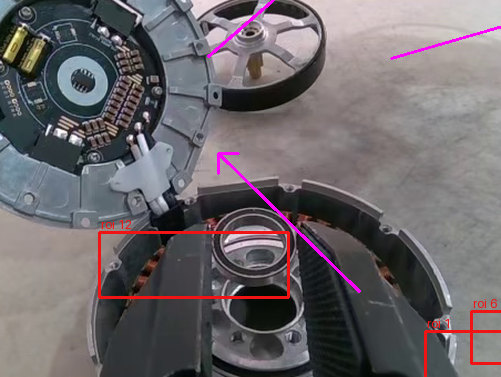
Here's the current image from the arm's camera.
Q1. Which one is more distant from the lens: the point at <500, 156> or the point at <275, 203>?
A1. the point at <500, 156>

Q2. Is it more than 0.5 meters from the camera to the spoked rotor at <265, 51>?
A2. no

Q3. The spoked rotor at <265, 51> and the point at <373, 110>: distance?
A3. around 0.066 meters

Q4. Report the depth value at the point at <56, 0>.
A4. around 0.125 meters

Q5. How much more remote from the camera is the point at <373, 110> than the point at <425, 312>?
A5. around 0.119 meters

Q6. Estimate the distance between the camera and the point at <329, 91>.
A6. around 0.256 meters

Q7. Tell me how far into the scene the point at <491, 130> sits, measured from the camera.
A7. around 0.228 meters

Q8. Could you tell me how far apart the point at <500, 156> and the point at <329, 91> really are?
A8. around 0.093 meters

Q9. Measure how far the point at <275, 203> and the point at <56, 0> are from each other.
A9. around 0.092 meters

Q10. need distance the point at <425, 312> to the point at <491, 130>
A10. around 0.143 meters

